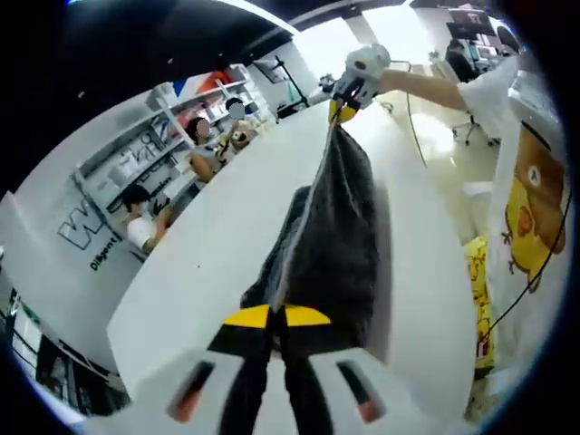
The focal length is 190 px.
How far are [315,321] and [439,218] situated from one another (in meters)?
0.295

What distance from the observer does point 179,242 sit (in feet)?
2.385

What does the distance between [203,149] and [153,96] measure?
2037 millimetres

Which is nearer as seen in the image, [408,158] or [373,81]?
[373,81]

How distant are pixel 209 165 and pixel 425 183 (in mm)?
1824

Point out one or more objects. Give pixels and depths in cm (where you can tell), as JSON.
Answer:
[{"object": "stretched dark towel", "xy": [340, 227]}, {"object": "white table", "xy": [208, 262], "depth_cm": 49.5}]

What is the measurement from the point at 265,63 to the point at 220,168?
1.425 meters

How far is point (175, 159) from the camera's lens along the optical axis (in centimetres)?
298.6

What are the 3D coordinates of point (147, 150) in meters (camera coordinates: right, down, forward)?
(-2.430, -1.194, 2.560)

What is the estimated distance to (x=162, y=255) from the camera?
2.416 feet

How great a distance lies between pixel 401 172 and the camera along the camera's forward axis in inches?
14.81

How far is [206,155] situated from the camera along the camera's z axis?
1.695 metres

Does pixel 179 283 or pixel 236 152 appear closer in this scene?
pixel 179 283

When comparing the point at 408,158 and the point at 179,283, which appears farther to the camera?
the point at 179,283

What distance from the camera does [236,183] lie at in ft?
2.939

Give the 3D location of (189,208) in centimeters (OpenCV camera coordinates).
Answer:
(-57.1, -5.9, 104.4)

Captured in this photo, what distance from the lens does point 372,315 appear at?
20.3 centimetres

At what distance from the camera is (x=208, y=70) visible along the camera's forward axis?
3.687 m
